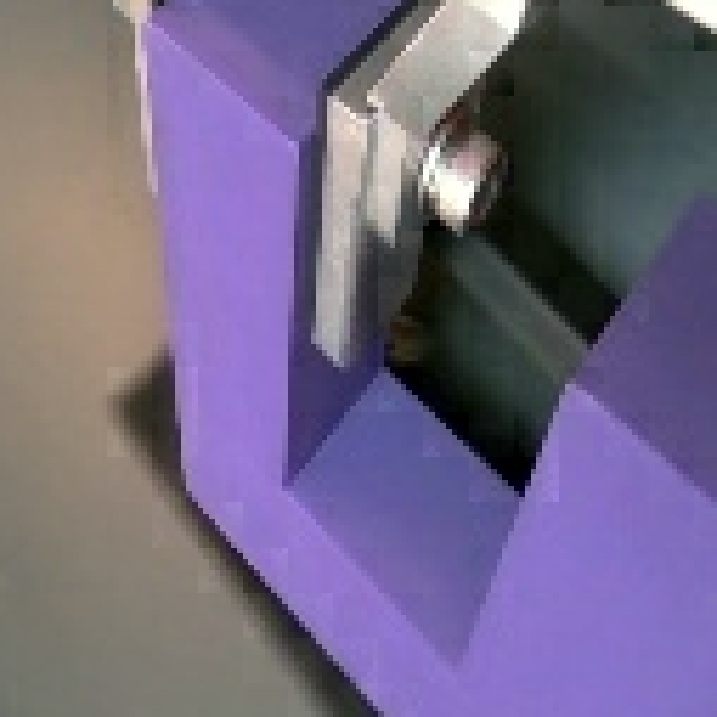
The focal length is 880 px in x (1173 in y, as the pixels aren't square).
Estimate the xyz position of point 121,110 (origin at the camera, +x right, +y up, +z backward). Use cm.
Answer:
(-7.1, 5.6, -25.8)

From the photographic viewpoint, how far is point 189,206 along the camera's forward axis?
142 mm

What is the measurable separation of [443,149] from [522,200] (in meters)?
0.09

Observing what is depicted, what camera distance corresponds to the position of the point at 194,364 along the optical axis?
16.7cm

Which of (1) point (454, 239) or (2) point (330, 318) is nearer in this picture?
(2) point (330, 318)

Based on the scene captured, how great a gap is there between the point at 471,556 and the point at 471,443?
0.143 feet

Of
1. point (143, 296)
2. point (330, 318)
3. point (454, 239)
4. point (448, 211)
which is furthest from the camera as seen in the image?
point (143, 296)

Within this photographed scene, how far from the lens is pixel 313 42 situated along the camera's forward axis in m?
0.12

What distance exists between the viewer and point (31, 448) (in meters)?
0.28

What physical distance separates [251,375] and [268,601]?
0.06 metres

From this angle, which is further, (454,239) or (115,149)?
(115,149)

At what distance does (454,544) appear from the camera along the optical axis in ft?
0.54

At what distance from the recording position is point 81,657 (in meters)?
0.28

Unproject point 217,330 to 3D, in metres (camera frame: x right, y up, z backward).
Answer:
(-0.025, 0.004, -0.155)

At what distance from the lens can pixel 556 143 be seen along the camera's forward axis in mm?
201

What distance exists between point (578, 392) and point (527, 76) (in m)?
0.11

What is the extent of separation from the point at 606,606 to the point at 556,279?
0.209 ft

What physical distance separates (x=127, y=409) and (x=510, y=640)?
115 mm

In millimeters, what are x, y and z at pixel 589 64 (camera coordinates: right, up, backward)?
(48, 46, -197)

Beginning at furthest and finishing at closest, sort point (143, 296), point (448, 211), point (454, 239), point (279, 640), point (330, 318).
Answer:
point (143, 296), point (279, 640), point (454, 239), point (330, 318), point (448, 211)

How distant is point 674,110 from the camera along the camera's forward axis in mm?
190

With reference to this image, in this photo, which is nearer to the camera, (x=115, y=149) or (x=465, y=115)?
(x=465, y=115)

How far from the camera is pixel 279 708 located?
24.3 centimetres
